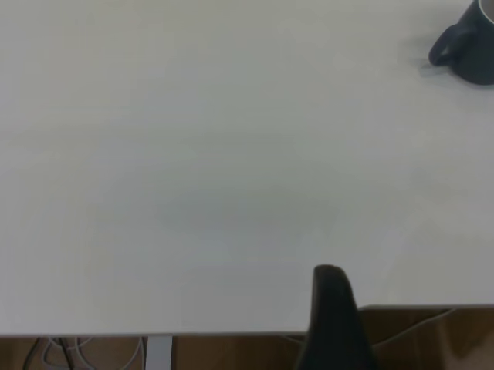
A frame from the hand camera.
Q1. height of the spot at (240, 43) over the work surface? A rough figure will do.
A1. 0 cm

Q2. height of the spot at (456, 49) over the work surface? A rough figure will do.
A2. 4 cm

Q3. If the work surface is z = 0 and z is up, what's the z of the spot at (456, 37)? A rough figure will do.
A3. 6 cm

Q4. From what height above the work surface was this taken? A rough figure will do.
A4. 47 cm

